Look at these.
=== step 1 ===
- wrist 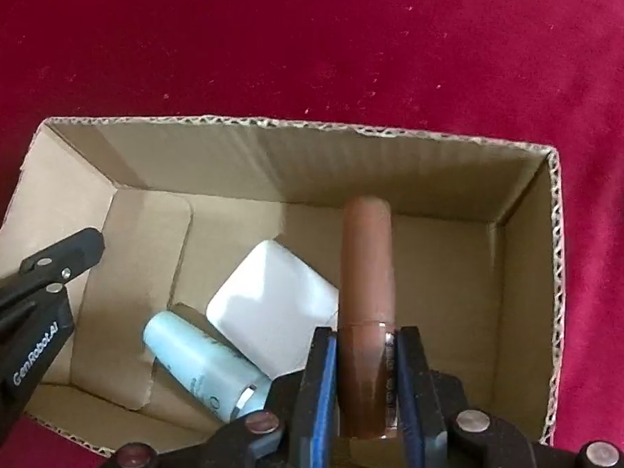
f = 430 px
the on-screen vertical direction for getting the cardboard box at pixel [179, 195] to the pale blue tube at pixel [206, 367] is down
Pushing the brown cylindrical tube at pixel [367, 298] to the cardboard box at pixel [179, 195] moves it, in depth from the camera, farther
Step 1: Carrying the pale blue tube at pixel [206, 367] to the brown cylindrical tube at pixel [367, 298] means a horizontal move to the right in the frame.
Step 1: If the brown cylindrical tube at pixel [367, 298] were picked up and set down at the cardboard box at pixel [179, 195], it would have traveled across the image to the left.
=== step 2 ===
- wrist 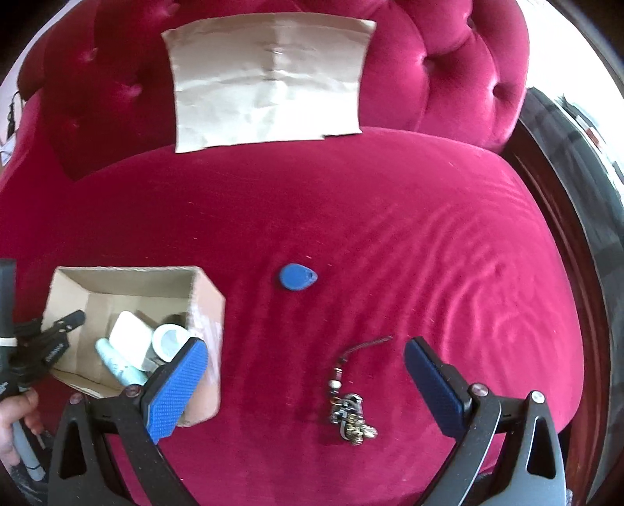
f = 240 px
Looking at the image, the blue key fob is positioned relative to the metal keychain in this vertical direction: up.
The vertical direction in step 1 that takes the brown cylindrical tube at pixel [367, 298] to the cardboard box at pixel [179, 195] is up.
